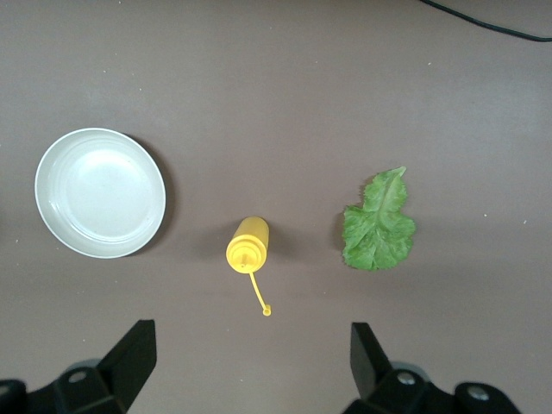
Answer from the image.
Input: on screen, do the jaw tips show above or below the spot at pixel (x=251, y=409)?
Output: Above.
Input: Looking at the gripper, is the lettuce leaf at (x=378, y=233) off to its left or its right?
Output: Right.
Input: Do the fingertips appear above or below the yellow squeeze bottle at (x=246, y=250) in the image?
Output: Below.
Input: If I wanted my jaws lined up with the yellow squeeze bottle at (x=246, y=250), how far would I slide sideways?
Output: Left by 2.4 cm.
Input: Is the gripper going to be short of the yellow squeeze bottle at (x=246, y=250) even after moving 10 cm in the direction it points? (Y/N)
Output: Y.
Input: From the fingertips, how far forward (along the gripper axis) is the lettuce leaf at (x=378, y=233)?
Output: ~35.5 cm.
